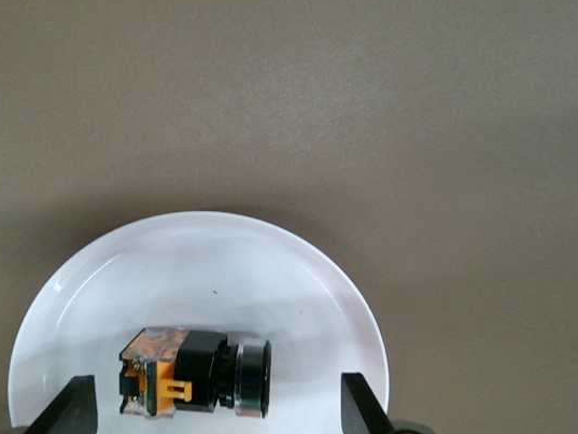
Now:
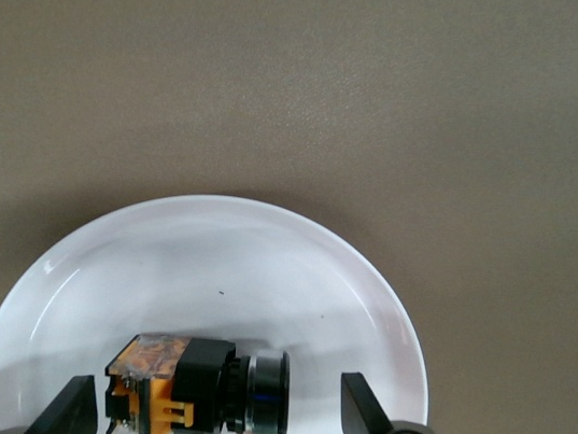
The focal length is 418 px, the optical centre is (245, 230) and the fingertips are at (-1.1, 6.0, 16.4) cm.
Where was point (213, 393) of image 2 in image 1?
[208, 374]
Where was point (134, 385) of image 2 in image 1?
[142, 367]
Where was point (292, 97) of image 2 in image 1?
[273, 127]
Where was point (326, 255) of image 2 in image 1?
[303, 261]
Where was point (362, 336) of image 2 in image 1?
[334, 329]
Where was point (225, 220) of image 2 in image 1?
[218, 231]
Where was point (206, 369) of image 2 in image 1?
[202, 355]
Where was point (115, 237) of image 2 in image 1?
[125, 246]
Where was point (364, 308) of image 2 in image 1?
[337, 306]
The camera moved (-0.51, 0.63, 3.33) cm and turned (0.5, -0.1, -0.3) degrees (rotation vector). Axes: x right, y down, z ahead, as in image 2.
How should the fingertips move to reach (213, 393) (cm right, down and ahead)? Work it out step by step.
In image 1: (208, 374)
Lens distortion: small
With the camera's turn undone = (208, 374) rotated by (-0.5, 0.1, 0.3) degrees = (208, 378)
Parallax in y = 378 - 393 = -15 px
Pixels from centre = 378 - 230 = 148 px
Depth = (focal length · move down - pixels from centre · move ahead) / parallax = (418 · 0.63 - 148 · 3.33) / (-15) = (263.34 - 492.84) / (-15) = -229.5 / (-15) = 15.3 cm
Right of the camera = (x - centre x) · depth / focal length = (213 - 245) · 15.3 / 418 = -1.2 cm
Down from the camera = (y - centre y) · depth / focal length = (393 - 230) · 15.3 / 418 = 6.0 cm
Offset = (right, down, depth) - fingertips = (-1.2, 6.0, 15.3) - (-1.1, 6.0, 16.4) = (-0.1, 0.0, -1.1) cm
Would the fingertips close on that exact spot? yes
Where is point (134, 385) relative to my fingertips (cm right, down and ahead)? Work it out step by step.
In image 1: (142, 367)
Lens distortion: small, but the parallax is too slight for a reliable depth
Depth by eye ≈ 14.9 cm
Right of the camera = (x - centre x) · depth / focal length = (134 - 245) · 14.9 / 418 = -4.0 cm
Down from the camera = (y - centre y) · depth / focal length = (385 - 230) · 14.9 / 418 = 5.5 cm
Offset = (right, down, depth) - fingertips = (-4.0, 5.5, 14.9) - (-1.1, 6.0, 16.4) = (-2.9, -0.5, -1.5) cm
Would the fingertips close on that exact spot? maybe
